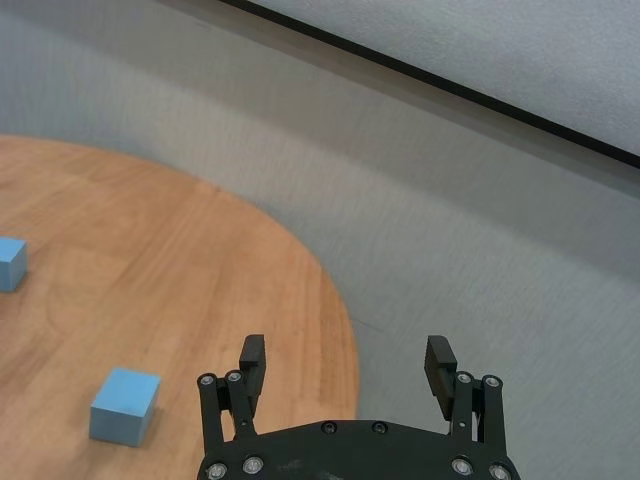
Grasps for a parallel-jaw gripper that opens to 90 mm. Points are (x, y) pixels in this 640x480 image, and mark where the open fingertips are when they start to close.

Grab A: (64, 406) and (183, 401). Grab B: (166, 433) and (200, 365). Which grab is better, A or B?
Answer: A

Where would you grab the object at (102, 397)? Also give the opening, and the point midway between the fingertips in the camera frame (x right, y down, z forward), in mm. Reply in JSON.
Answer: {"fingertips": [[82, 405], [167, 424]], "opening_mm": 53, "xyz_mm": [-123, 110, 248]}

